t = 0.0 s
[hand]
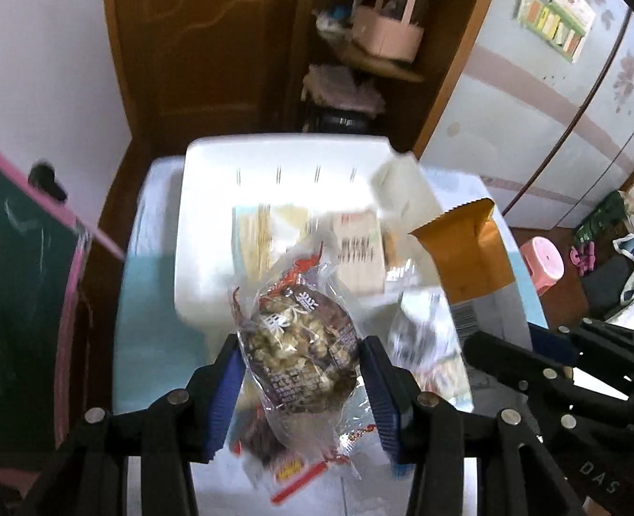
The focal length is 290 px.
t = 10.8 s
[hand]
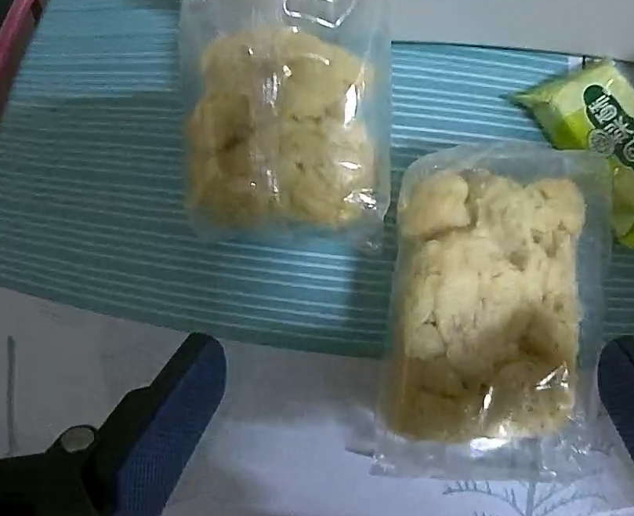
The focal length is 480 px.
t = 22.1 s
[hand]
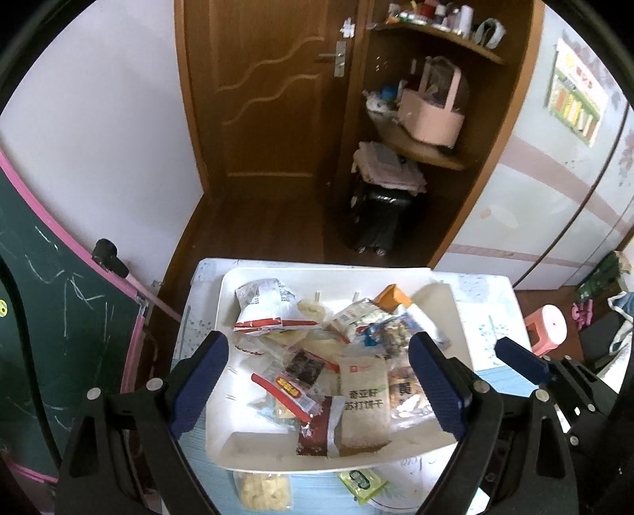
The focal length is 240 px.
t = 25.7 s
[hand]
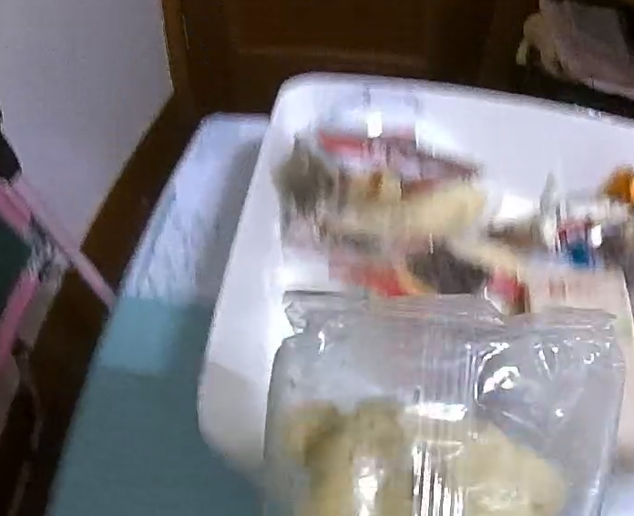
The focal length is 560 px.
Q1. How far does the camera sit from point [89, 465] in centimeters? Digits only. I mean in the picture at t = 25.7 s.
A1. 26.3

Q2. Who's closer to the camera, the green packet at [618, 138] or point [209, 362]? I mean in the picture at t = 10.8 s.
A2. point [209, 362]

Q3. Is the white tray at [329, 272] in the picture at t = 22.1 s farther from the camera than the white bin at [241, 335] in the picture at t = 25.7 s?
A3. yes

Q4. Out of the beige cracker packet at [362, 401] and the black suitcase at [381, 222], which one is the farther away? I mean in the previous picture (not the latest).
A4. black suitcase

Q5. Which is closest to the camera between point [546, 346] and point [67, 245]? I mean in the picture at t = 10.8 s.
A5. point [546, 346]

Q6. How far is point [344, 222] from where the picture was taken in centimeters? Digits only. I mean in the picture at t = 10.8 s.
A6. 13.4

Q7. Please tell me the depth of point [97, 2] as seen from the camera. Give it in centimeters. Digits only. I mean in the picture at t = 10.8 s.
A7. 19.1

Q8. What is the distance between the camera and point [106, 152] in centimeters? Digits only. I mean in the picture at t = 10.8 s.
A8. 17.3

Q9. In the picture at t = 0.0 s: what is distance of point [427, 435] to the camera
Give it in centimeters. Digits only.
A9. 6.3

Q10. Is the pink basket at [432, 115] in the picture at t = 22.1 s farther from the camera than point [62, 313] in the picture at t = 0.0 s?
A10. yes

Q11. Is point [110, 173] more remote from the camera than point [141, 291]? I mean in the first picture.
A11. yes

